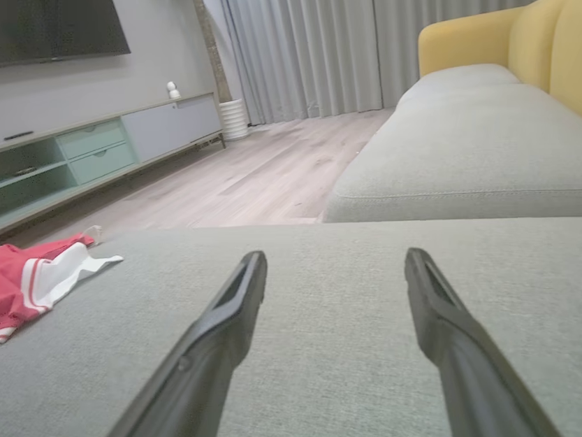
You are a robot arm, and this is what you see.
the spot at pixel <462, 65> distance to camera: 244.3 cm
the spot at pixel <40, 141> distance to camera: 206.3 cm
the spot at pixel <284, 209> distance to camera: 158.0 cm
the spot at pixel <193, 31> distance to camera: 355.7 cm
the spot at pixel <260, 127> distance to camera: 410.9 cm
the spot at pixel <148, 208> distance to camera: 207.4 cm
